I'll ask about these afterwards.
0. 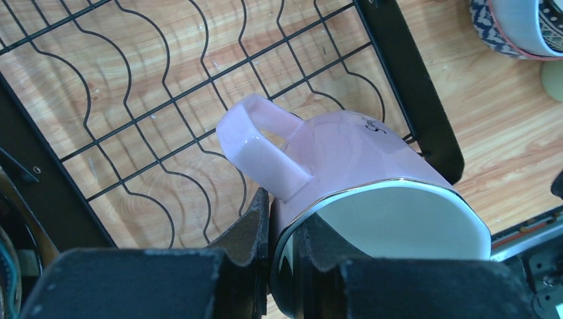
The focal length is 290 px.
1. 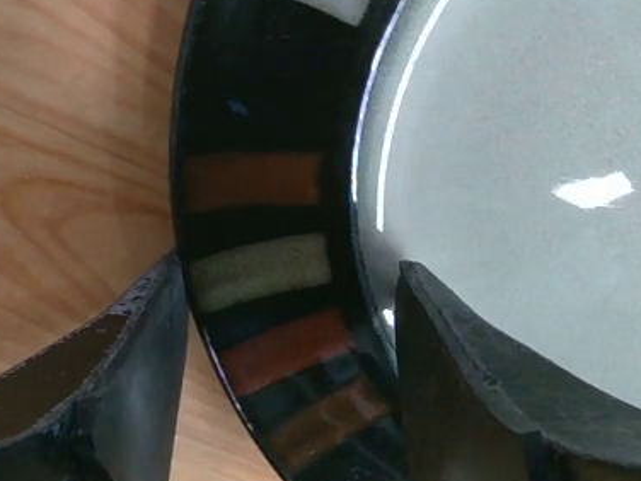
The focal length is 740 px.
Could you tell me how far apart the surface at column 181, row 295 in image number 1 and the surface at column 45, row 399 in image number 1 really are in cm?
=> 5.3
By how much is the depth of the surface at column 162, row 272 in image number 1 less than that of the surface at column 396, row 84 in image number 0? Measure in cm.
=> 12.1
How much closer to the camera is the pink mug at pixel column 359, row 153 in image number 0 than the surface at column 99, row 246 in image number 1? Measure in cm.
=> 3.3
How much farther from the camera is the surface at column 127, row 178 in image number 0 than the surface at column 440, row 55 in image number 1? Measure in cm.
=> 11.9
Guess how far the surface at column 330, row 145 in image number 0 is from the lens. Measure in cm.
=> 11.9
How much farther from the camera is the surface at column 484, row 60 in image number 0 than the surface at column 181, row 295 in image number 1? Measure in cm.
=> 15.6
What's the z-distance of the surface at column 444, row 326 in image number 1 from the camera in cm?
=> 10.8
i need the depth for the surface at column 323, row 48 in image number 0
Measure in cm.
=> 26.5
